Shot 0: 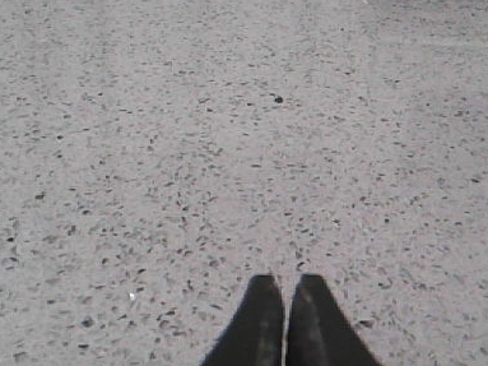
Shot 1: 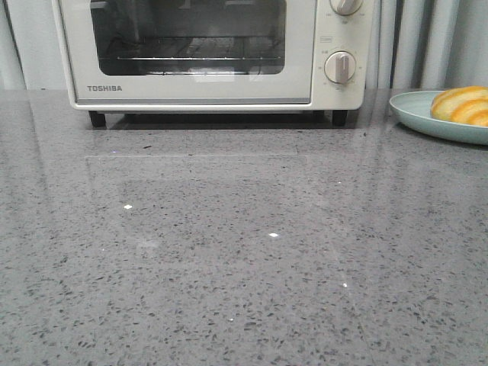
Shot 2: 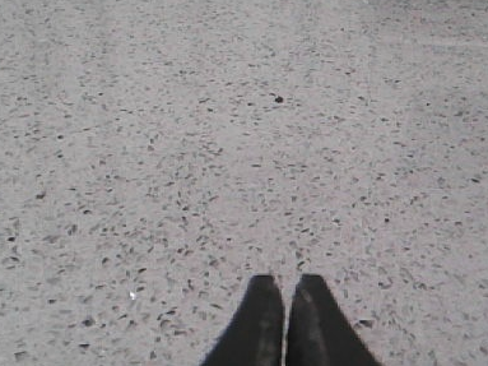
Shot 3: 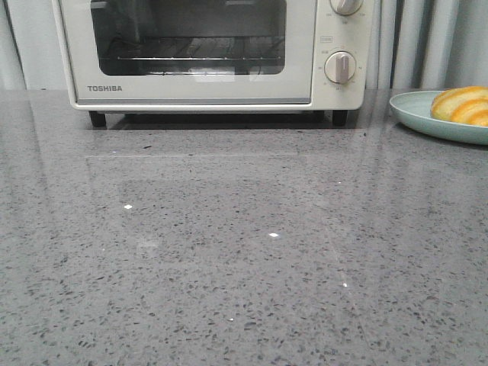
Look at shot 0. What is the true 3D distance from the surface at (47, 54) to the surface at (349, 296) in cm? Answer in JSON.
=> {"answer_cm": 17.4}
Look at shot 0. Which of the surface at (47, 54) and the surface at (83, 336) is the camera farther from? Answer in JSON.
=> {"answer": "surface at (47, 54)"}
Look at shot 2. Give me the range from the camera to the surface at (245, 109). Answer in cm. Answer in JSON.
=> {"answer_cm": 25.0}
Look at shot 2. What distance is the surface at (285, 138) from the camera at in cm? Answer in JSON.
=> {"answer_cm": 23.6}
